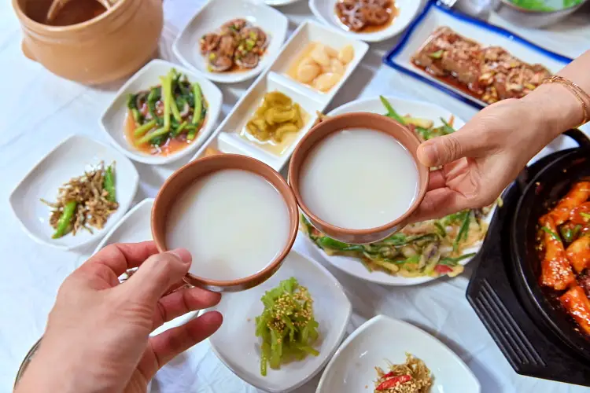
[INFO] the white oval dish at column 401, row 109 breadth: 228 mm
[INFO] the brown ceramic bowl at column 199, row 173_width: 120 mm
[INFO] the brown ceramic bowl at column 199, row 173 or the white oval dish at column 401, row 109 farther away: the white oval dish
